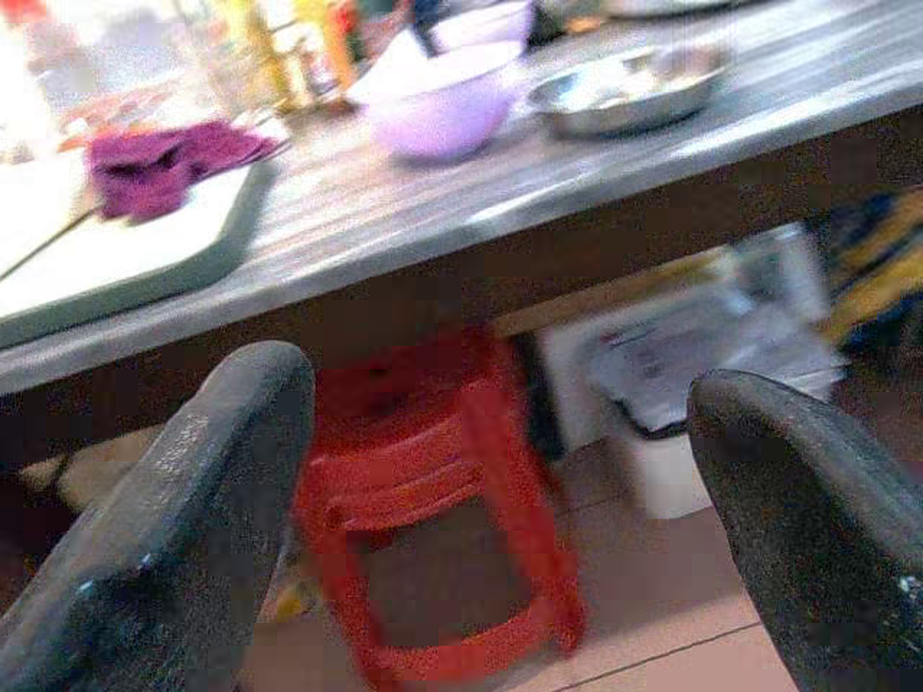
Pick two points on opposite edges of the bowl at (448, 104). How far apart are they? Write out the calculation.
True span ~ 12.5 cm
Endpoints: (367, 117), (519, 93)
Apparent span = sqrt((519 - 367)**2 + (117 - 93)**2) = 154 px
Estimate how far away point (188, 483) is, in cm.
6.3
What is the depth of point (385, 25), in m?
0.784
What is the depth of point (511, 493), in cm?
68.5
